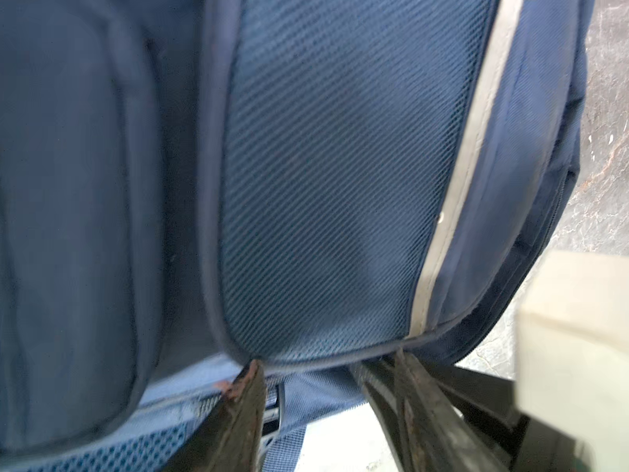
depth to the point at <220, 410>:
7.5 centimeters
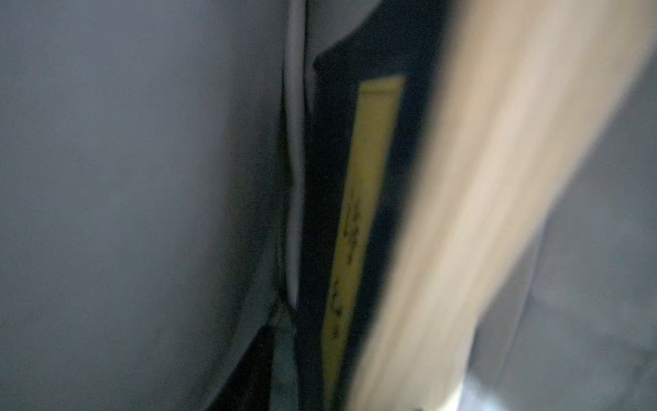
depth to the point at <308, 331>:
9.6 centimeters
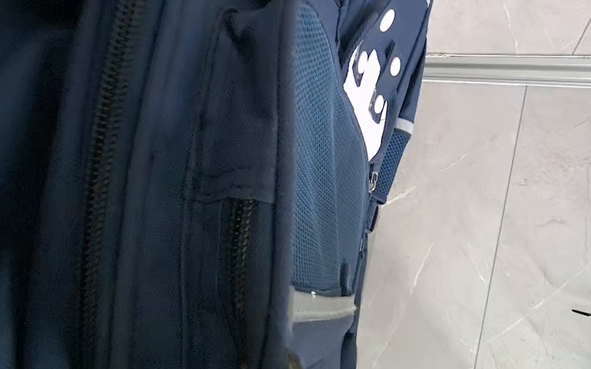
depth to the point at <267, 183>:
8.9 centimeters
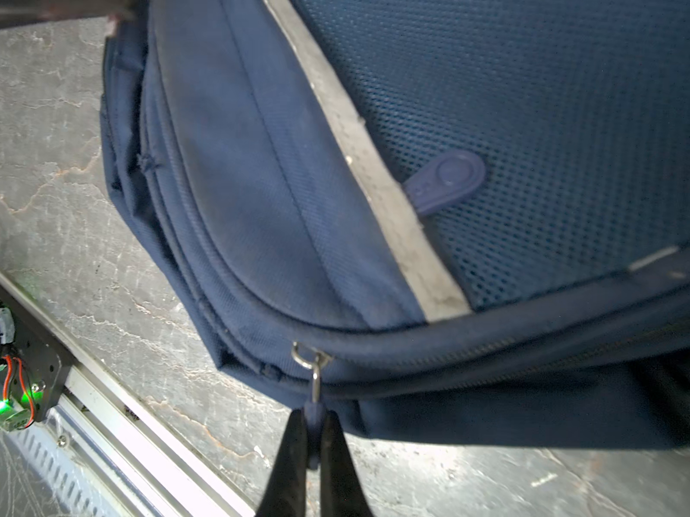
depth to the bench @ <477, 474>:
17.7 centimeters
